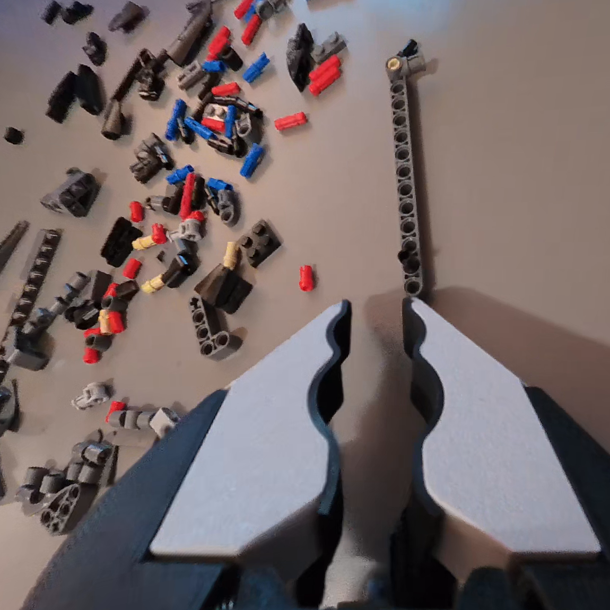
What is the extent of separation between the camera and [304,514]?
6.6 cm

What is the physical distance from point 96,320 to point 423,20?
20.9cm

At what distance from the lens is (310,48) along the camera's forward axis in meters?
0.226

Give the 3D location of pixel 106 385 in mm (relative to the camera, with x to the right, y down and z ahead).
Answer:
(-90, 41, 219)

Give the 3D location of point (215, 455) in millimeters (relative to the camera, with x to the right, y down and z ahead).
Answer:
(-15, 28, 80)

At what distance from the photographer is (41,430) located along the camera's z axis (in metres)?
0.232

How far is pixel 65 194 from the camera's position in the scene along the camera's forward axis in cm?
26.3

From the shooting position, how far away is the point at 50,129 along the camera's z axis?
325 millimetres

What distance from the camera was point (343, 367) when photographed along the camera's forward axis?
159 millimetres

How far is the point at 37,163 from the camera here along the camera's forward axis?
1.047 ft

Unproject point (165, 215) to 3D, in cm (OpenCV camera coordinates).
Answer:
(-6.7, -4.3, 24.1)

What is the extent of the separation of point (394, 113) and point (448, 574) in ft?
0.561

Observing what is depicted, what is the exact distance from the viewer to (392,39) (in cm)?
20.2

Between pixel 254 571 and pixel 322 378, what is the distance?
45mm

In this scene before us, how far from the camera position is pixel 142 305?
226mm
